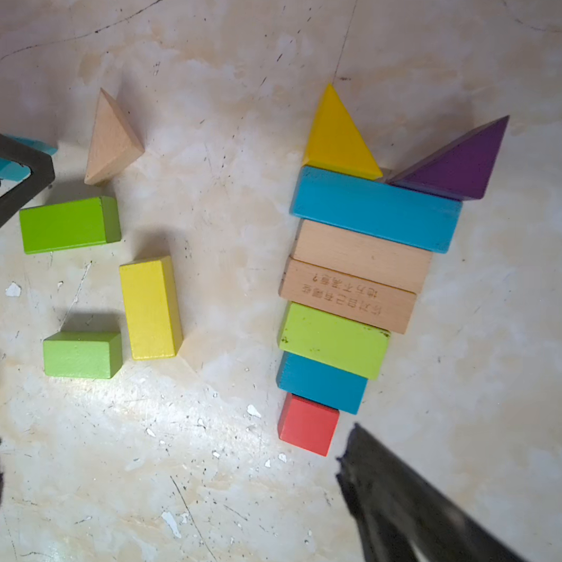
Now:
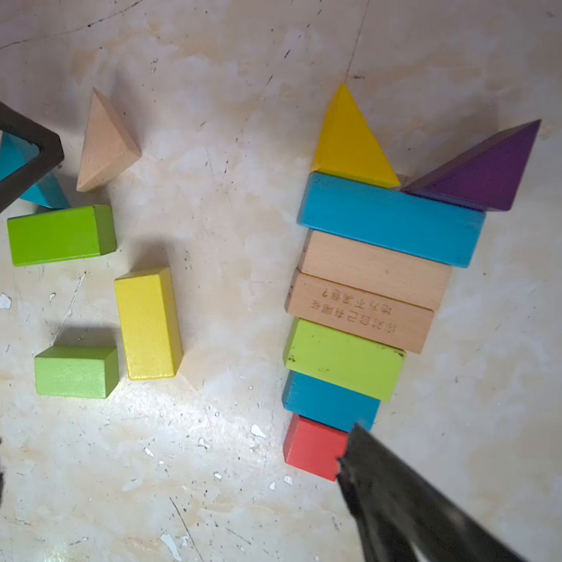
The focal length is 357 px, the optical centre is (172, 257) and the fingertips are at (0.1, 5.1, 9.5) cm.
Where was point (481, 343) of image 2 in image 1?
[461, 324]
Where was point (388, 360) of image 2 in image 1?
[374, 340]
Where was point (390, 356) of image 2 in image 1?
[376, 336]
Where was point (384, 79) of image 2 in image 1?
[369, 80]
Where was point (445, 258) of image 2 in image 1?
[426, 244]
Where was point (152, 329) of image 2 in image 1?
[154, 312]
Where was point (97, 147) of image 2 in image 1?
[103, 143]
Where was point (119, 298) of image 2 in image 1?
[123, 285]
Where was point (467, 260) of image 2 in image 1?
[445, 246]
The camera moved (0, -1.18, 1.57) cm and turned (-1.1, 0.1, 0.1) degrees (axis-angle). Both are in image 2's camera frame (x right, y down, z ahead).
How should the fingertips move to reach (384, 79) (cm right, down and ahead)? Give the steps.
In image 1: (369, 80)
Lens distortion: small, but non-square pixels can throw off triangulation
Depth: about 20.5 cm
Right of the camera: about 12.2 cm
Down from the camera: about -9.5 cm
From the fingertips = (right, down, depth) - fingertips = (12.2, -9.5, 20.5) - (0.1, 5.1, 9.5) = (12.1, -14.6, 11.0) cm
Would the fingertips close on that exact spot? no
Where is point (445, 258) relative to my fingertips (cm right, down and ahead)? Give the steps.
In image 1: (426, 244)
Lens distortion: small
With the camera's turn undone = (426, 244) rotated by (1.1, -0.1, -0.1) degrees = (425, 237)
Shift in y = 237 - 258 = -21 px
Pixels from centre = 237 - 257 = -20 px
Depth = (focal length * move down - pixels from centre * move ahead) / shift = (357 * (-1.18) - (-20) * 1.57) / (-21) = (-421.26 - (-31.4)) / (-21) = -389.86 / (-21) = 18.6 cm
Right of the camera = (x - centre x) * depth / focal length = (445 - 172) * 18.6 / 357 = 14.2 cm
Down from the camera = (y - centre y) * depth / focal length = (258 - 257) * 18.6 / 357 = 0.1 cm
From the fingertips = (right, down, depth) - fingertips = (14.2, 0.1, 18.6) - (0.1, 5.1, 9.5) = (14.1, -5.0, 9.1) cm
Would the fingertips close on that exact spot? no
